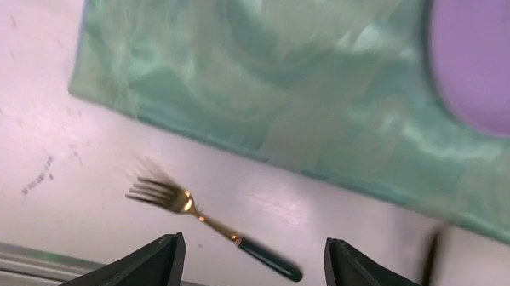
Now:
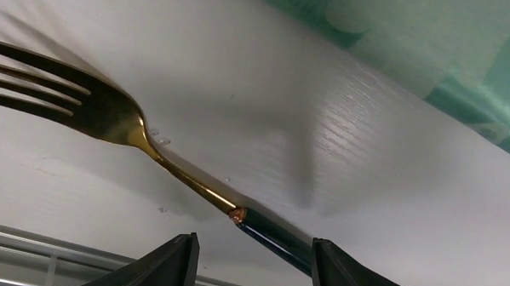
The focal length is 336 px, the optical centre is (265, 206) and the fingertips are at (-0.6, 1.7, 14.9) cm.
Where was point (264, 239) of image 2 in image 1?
[255, 255]
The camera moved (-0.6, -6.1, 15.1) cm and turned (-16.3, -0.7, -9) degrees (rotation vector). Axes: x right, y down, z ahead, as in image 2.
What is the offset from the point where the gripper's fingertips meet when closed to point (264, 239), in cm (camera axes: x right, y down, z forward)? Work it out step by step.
In image 1: (255, 255)
Lens distortion: small
With the camera's turn undone = (255, 255) rotated by (16.3, 0.7, 9) degrees = (259, 157)
Shift in y = 157 - 239 = -82 px
Pixels from centre = 157 - 206 = -49 px
Depth = (focal length · move down - pixels from centre · move ahead) / shift = (336 · (-6.1) - (-49) · 15.1) / (-82) = (-2049.6 - (-739.9)) / (-82) = -1309.7 / (-82) = 16.0 cm
Right of the camera = (x - centre x) · depth / focal length = (264 - 265) · 16.0 / 336 = 0.0 cm
Down from the camera = (y - centre y) · depth / focal length = (239 - 206) · 16.0 / 336 = 1.6 cm
From the fingertips = (right, down, depth) - fingertips = (0.0, 1.6, 16.0) - (-0.6, 1.7, 14.9) = (0.6, -0.1, 1.1) cm
Would closing now pinch that exact spot? maybe
